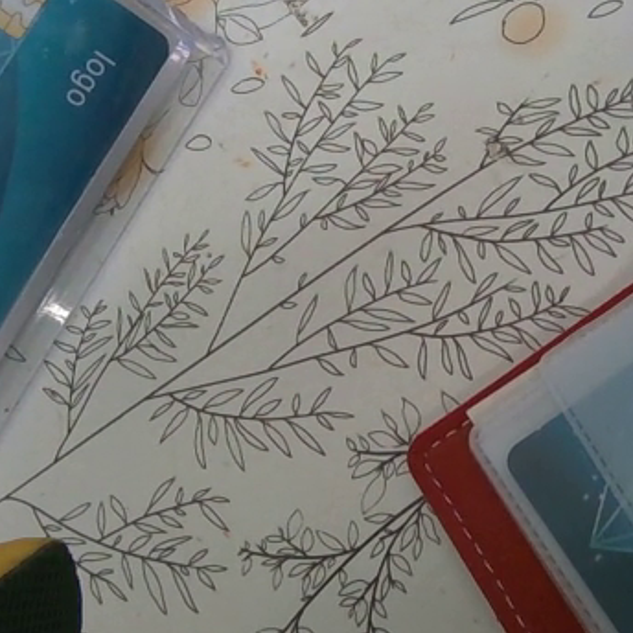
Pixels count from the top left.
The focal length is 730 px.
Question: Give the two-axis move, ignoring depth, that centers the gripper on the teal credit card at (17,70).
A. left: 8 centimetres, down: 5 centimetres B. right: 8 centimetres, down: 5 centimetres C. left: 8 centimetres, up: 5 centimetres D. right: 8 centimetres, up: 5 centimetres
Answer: C.

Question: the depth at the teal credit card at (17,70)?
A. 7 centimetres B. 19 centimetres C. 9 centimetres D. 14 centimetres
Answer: D.

